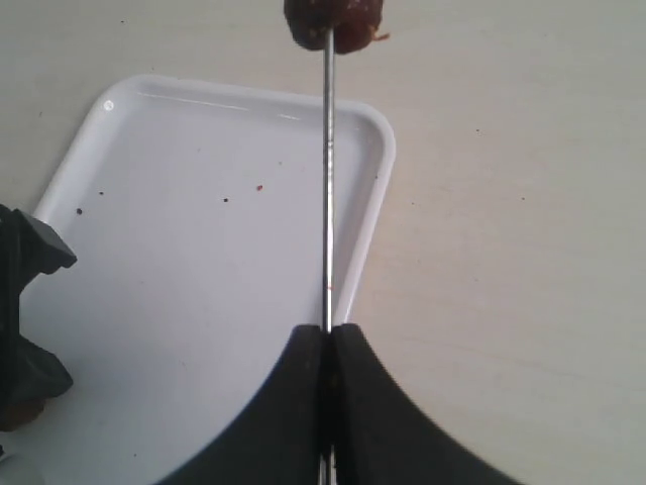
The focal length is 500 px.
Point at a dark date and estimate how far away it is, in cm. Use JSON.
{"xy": [355, 19], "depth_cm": 10.4}
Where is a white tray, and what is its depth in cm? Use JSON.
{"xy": [169, 322], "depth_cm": 25.0}
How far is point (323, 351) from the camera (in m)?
0.104
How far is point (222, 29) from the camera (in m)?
0.328
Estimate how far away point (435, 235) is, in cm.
23.8
